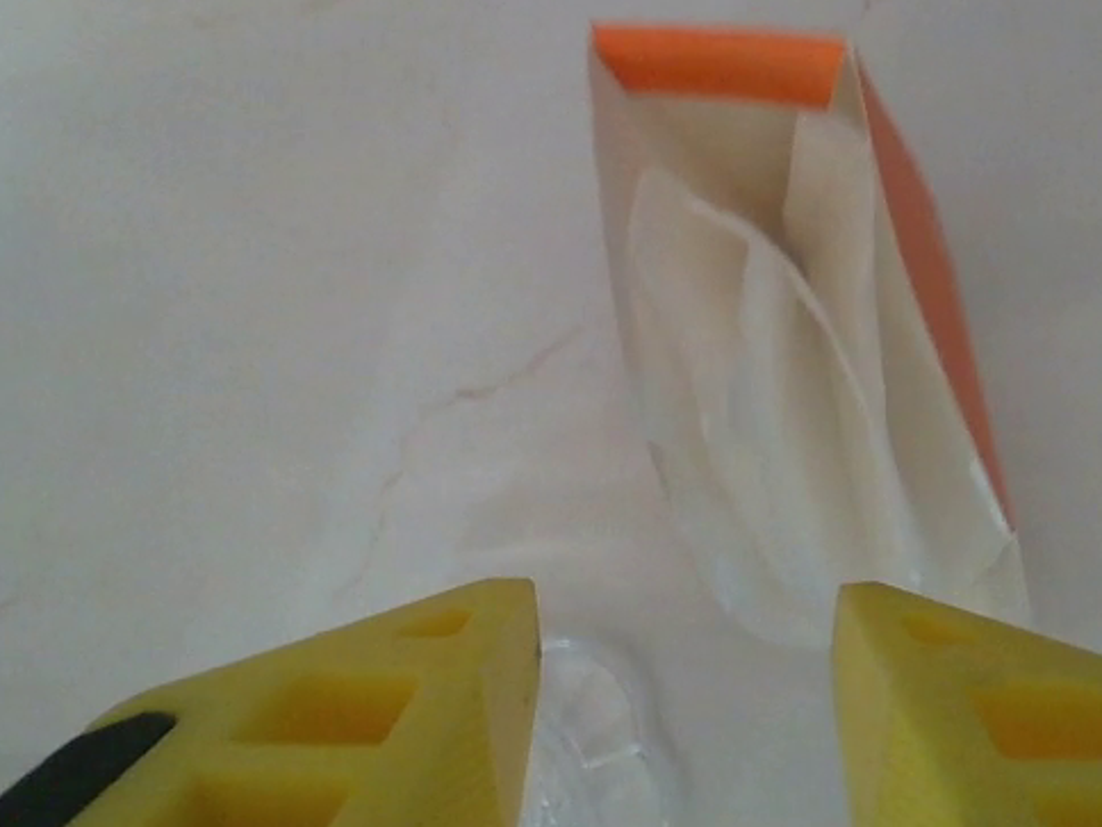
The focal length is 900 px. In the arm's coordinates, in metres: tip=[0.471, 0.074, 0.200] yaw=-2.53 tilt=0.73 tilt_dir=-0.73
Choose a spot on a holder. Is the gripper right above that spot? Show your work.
Holder: pixel (718, 60)
Where the gripper would land: (804, 561)
Offset right in the picture ≈ -0.004 m
Offset up in the picture ≈ 0.095 m
Picture right, in the arm's axes = (cos(yaw), sin(yaw)) = (cos(-2.53), sin(-2.53)) = (-0.819, -0.574)
Picture up, in the arm's axes = (-sin(yaw), cos(yaw)) = (0.574, -0.819)
Move = offset right · picture right + offset up · picture up = -0.004 · (-0.819, -0.574) + 0.095 · (0.574, -0.819) = (0.058, -0.076) m
Target = tip + move = (0.471, 0.074) + (0.058, -0.076) = (0.529, -0.002) m
Distance to move = √(0.058² + (-0.076)²) = 0.096 m
Lined up (within 0.02 m)? 0.096 ≥ 0.02, so no
